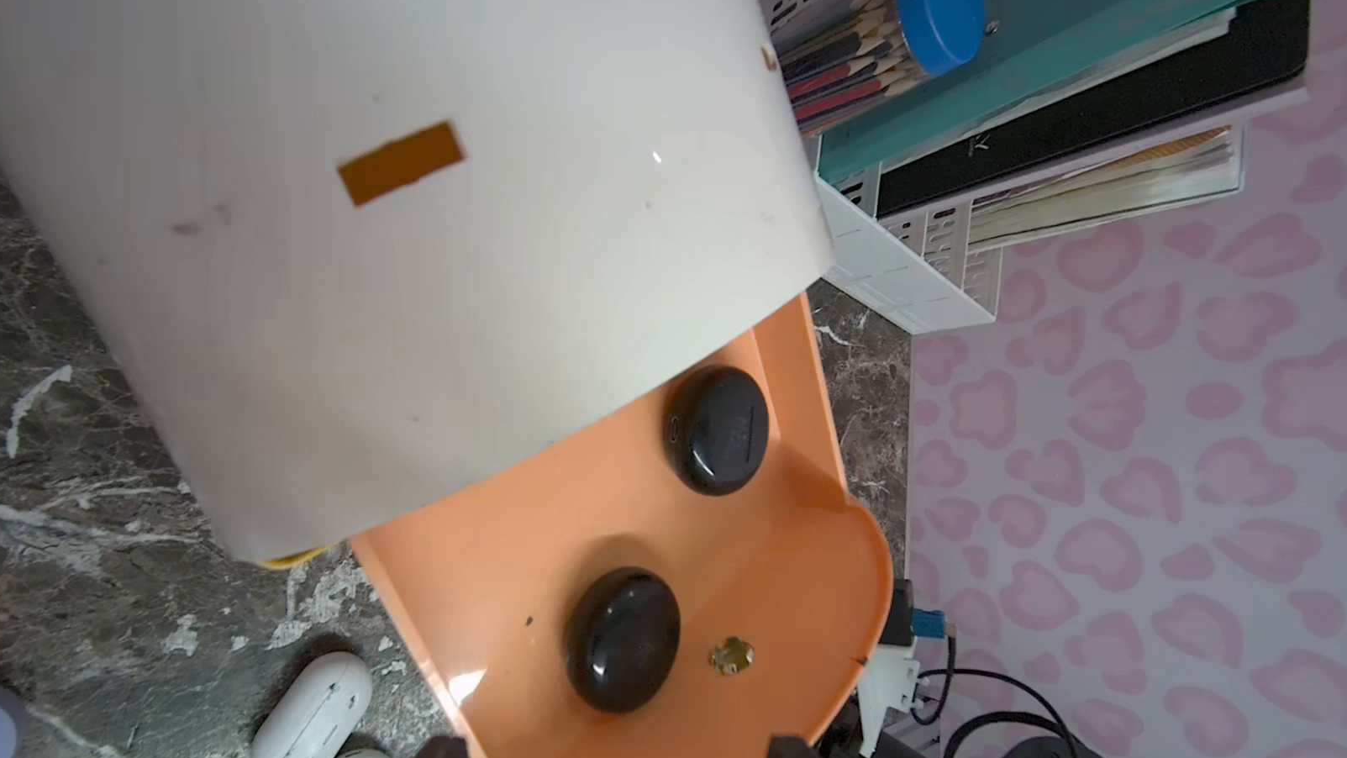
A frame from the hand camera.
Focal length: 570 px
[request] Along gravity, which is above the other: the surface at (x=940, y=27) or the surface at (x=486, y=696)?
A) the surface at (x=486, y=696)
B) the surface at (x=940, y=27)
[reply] B)
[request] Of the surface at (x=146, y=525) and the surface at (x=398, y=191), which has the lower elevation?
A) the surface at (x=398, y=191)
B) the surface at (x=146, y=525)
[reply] B)
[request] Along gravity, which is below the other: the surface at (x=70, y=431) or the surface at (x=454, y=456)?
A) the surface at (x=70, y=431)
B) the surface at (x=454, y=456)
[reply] A)
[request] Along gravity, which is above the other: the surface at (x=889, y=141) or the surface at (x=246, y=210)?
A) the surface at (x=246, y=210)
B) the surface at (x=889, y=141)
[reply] A)
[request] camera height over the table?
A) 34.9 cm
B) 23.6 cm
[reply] A)
